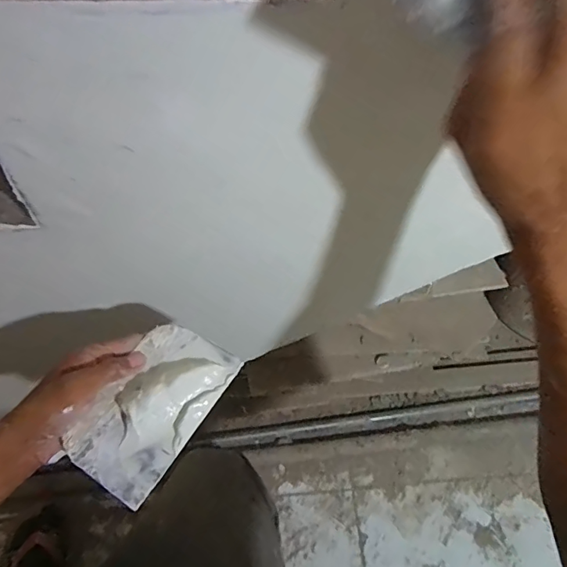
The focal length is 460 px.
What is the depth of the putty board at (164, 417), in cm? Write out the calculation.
Edges: (203, 338), (94, 480)
Actual size ≈ 15.3 cm
Size in pixels = √((203 - 94)² + (480 - 338)²) = 179 px
Depth = focal length × actual size / size in pixels = 460 × 15.3 / 179 = 39.3 cm
